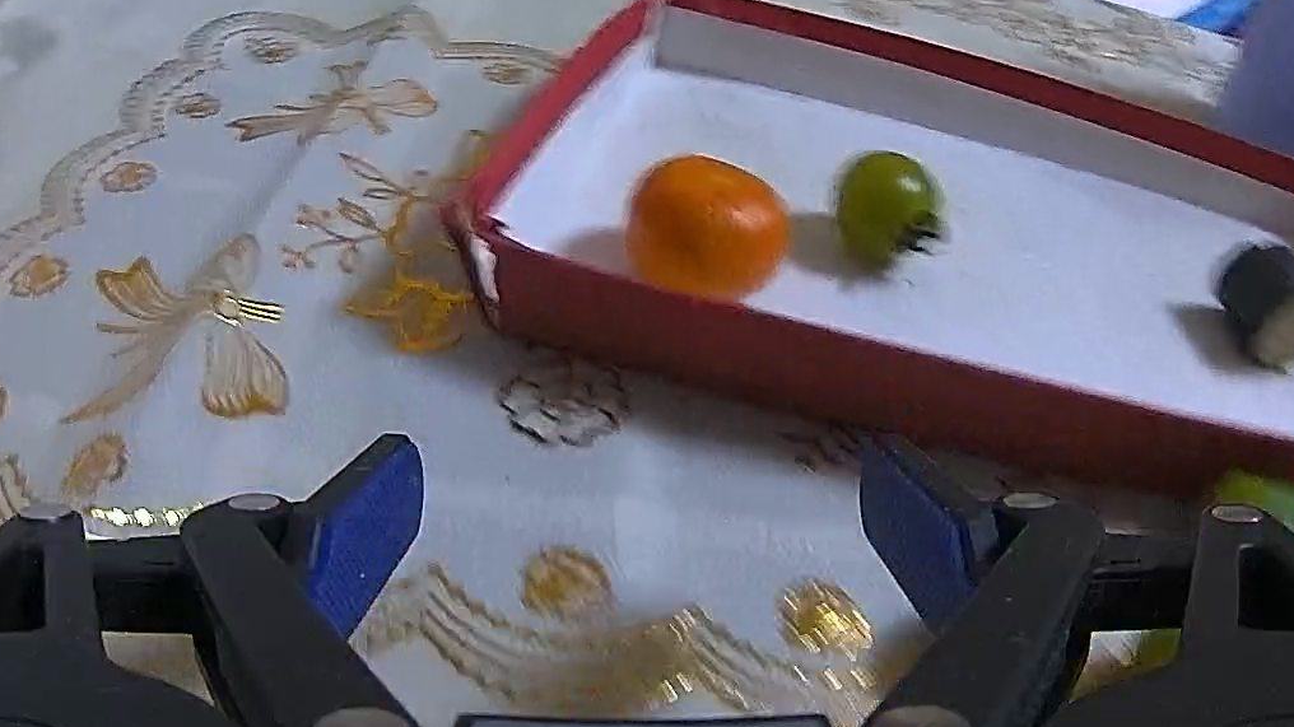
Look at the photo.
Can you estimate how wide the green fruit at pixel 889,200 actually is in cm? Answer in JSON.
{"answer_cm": 3.3}
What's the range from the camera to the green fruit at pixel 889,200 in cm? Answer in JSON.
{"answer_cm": 27.9}
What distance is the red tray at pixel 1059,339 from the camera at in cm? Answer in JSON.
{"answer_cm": 27.4}
